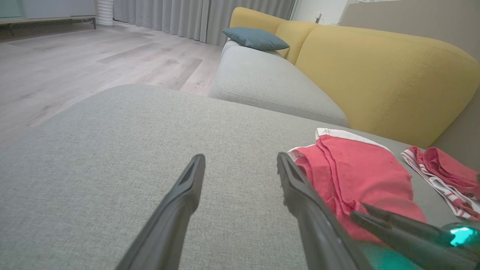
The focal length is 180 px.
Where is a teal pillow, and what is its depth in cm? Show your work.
Location: (255, 38)
Edge pixels: (223, 30), (289, 46)
Size in pixels = √((289 − 223)² + (46 − 30)²) = 68 px
Real size ≈ 65.7 cm
Distance from the camera = focal length × real size / size in pixels = 180 × 65.7 / 68 = 173.9 cm
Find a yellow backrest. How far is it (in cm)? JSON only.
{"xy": [399, 79], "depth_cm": 59.9}
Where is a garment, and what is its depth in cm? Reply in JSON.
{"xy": [355, 173], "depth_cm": 22.5}
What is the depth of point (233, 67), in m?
0.848
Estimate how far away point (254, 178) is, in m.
0.256
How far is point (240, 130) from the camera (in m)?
0.348
